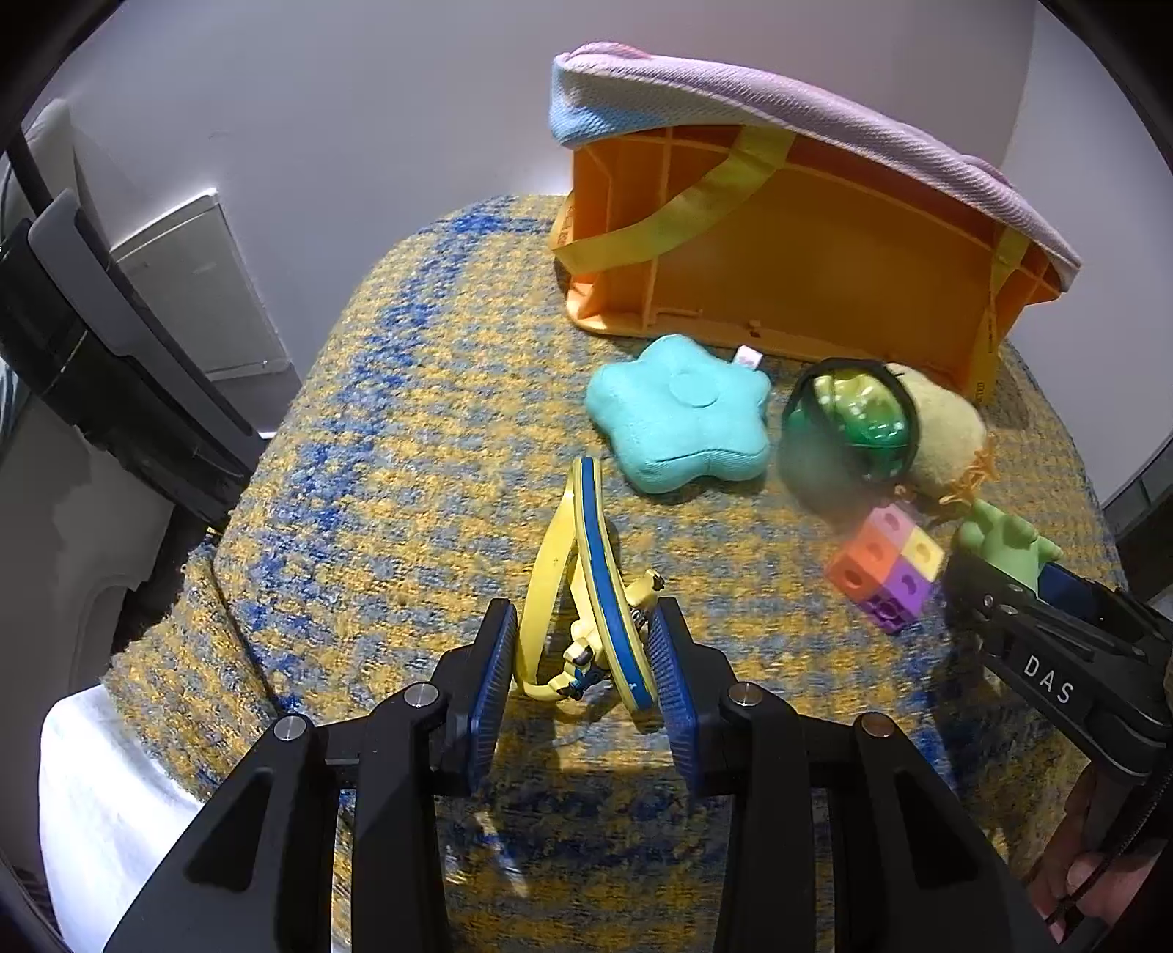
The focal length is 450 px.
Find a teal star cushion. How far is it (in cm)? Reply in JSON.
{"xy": [682, 415], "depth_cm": 16.7}
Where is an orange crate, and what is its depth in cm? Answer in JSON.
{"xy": [849, 256], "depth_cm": 16.8}
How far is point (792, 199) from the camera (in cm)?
14.7
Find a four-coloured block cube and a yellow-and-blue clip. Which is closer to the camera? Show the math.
Four-coloured block cube: pixel (885, 570), depth ≈ 14.0 cm
Yellow-and-blue clip: pixel (613, 610), depth ≈ 9.9 cm
Depths: 9.9 < 14.0
Closer: yellow-and-blue clip
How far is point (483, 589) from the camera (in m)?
0.152
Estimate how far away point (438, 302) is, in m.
0.243
